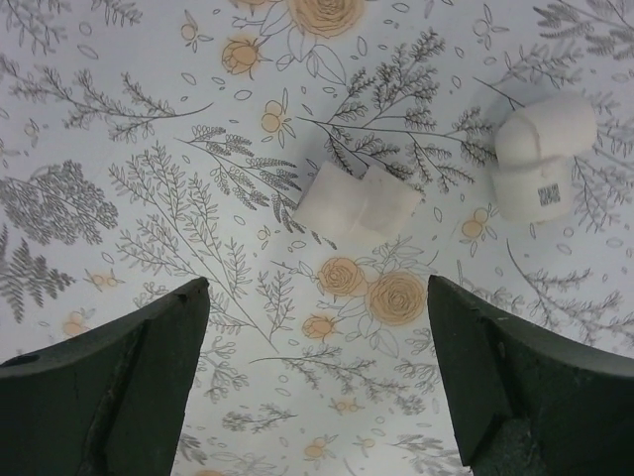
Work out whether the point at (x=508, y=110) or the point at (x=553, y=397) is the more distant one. the point at (x=508, y=110)
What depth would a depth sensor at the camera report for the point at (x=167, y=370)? approx. 0.111 meters
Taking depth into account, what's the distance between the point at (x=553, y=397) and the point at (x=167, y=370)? approx. 0.096 meters
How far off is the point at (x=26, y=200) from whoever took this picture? approx. 0.234 meters
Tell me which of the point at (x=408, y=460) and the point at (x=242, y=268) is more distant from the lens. the point at (x=408, y=460)
